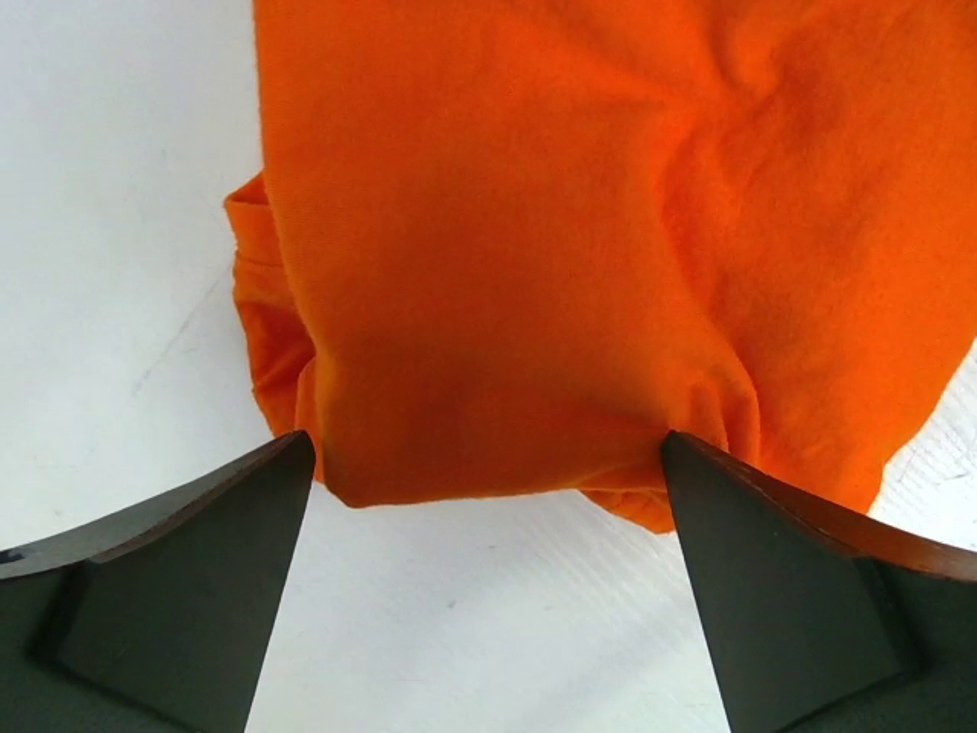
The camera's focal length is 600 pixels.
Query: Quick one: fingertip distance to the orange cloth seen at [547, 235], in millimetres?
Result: Approx. 53 mm.
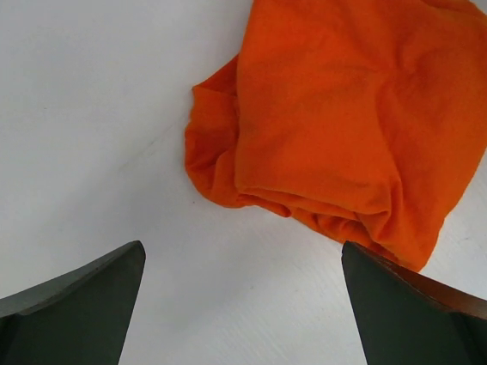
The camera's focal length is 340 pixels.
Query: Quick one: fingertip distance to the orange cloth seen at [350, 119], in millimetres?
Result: Approx. 107 mm.
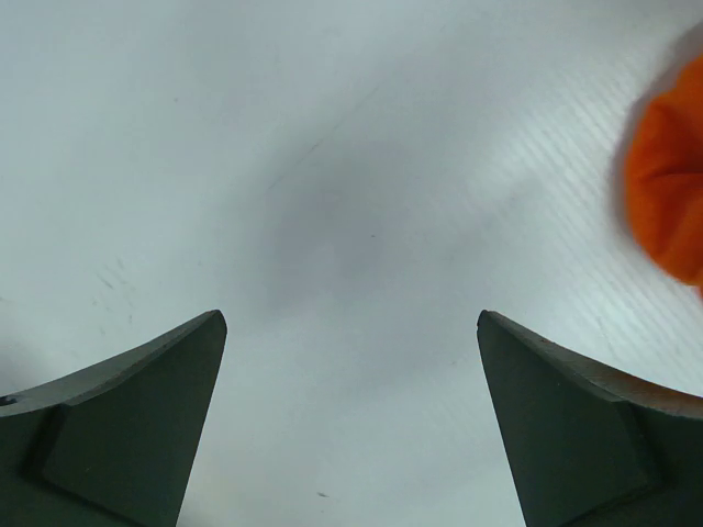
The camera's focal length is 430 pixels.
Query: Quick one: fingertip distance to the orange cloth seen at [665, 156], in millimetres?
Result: Approx. 153 mm.
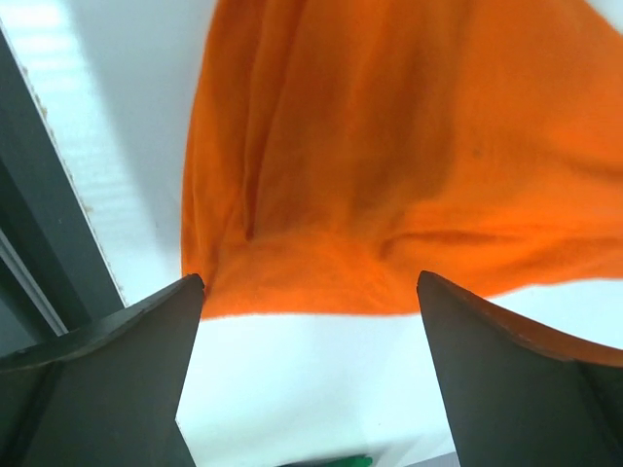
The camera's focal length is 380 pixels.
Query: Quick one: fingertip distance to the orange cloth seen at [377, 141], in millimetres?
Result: Approx. 60 mm.
